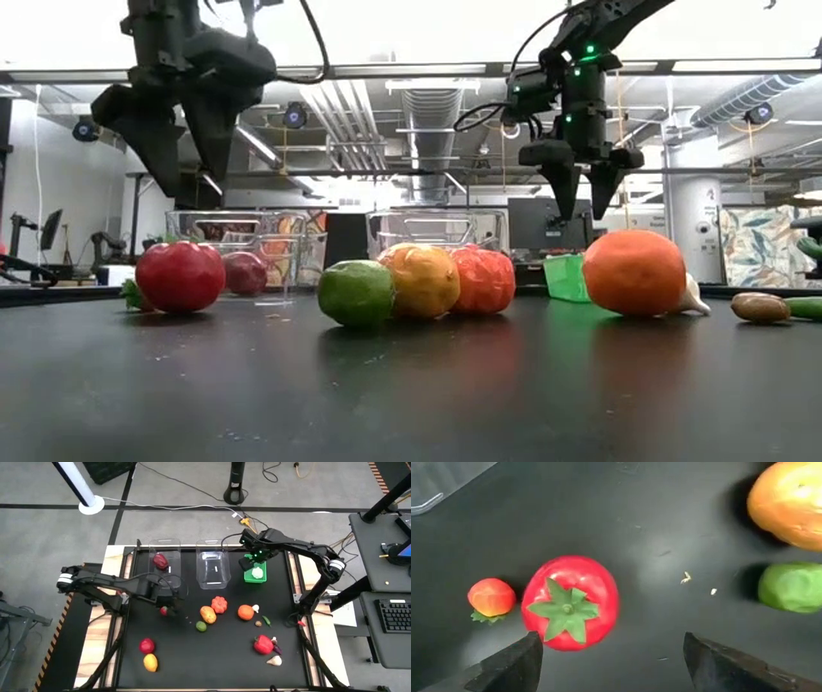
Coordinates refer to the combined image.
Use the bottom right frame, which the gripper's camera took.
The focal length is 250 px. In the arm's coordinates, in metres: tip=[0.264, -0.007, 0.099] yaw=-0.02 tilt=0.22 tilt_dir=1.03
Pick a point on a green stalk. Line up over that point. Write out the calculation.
Green stalk: pixel (568, 602)
Where the gripper would land: (600, 617)
Offset right in the image ≈ -0.020 m
Offset up in the image ≈ 0.011 m
Image right, in the arm's axes = (cos(yaw), sin(yaw)) = (cos(-0.02), sin(-0.02)) = (1.000, -0.020)
Image up, in the arm's axes = (-sin(yaw), cos(yaw)) = (0.020, 1.000)
Move = offset right * image right + offset up * image up = -0.020 * (1.000, -0.020) + 0.011 * (0.020, 1.000) = (-0.020, 0.011) m
Goal = tip + move = (0.264, -0.007) + (-0.020, 0.011) = (0.244, 0.004) m
Distance to move = sqrt((-0.020)^2 + 0.011^2) = 0.023 m
Lined up already (within 0.02 m)? 0.023 >= 0.02, so no
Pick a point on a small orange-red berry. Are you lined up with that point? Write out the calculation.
Small orange-red berry: pixel (491, 597)
Where the gripper would land: (600, 617)
Offset right in the image ≈ -0.076 m
Offset up in the image ≈ 0.010 m
Image right, in the arm's axes = (cos(yaw), sin(yaw)) = (cos(-0.02), sin(-0.02)) = (1.000, -0.020)
Image up, in the arm's axes = (-sin(yaw), cos(yaw)) = (0.020, 1.000)
Move = offset right * image right + offset up * image up = -0.076 * (1.000, -0.020) + 0.010 * (0.020, 1.000) = (-0.076, 0.012) m
Goal = tip + move = (0.264, -0.007) + (-0.076, 0.012) = (0.188, 0.005) m
Distance to move = sqrt((-0.076)^2 + 0.012^2) = 0.077 m
Lined up (within 0.02 m)? 0.077 >= 0.02, so no
